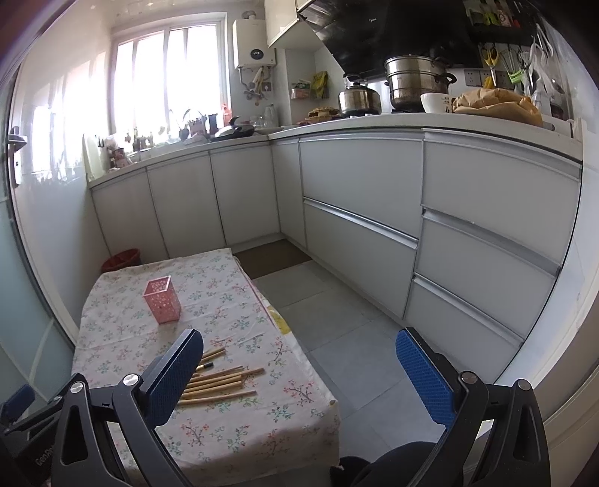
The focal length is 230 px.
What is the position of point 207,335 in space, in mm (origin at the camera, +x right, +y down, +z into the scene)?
(-222, 172, 499)

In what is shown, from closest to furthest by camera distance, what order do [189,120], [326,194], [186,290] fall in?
1. [186,290]
2. [326,194]
3. [189,120]

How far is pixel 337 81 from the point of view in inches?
52.15

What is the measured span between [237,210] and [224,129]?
0.60m

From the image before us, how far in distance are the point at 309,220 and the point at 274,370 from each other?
94.5cm

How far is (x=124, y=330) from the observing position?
50.4cm

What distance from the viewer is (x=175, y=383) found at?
2.90 inches

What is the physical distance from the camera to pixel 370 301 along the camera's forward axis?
1.02 meters

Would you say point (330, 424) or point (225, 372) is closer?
point (330, 424)

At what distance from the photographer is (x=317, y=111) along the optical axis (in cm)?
131.0

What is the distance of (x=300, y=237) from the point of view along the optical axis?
1.39 metres

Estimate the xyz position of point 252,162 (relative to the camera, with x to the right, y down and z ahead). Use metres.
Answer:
(-0.309, -0.646, 1.354)

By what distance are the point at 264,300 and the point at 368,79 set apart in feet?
4.52

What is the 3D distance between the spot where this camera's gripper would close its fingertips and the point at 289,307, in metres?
0.95

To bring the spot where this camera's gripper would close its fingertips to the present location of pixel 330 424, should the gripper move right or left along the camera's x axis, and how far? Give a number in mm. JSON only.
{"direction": "right", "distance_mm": 49}

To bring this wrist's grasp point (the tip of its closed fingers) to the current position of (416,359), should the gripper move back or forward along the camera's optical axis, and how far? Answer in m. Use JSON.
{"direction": "back", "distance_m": 0.045}

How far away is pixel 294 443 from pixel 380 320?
735 mm

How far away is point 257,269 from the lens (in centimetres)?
138.7

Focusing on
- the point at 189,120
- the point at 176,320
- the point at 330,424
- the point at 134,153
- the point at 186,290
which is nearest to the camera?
the point at 330,424

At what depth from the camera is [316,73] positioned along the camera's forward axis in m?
1.45

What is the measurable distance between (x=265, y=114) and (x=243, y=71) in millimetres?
473

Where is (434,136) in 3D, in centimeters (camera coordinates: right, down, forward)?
(33.8, -31.9, 44.4)

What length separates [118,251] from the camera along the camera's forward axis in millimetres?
1119

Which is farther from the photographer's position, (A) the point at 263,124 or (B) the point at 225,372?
(A) the point at 263,124

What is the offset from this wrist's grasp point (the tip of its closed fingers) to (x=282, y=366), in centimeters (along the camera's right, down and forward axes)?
(-3.6, 16.1, 28.0)

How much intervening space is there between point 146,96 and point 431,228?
2227mm

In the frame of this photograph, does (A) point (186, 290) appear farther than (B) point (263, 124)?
No
